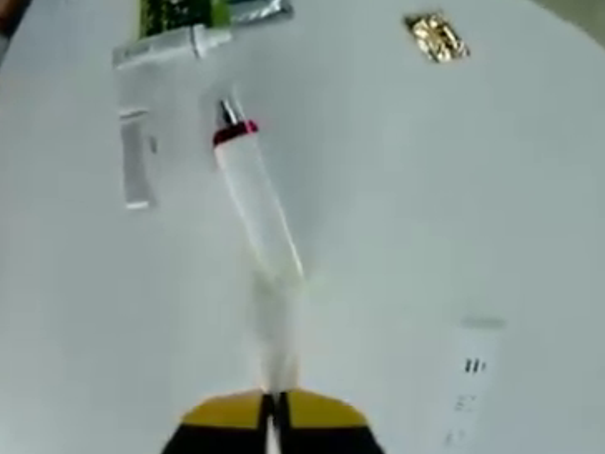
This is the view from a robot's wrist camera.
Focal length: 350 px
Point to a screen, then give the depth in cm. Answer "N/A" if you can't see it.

N/A

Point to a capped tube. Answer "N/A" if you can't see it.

column 172, row 49

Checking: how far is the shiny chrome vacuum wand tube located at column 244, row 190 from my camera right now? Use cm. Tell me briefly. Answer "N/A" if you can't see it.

N/A

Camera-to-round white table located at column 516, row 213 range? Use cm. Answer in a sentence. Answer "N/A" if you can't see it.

The camera is 31.3 centimetres from the round white table located at column 516, row 213.

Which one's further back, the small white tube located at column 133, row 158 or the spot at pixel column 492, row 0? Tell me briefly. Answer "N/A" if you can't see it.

The spot at pixel column 492, row 0 is further.

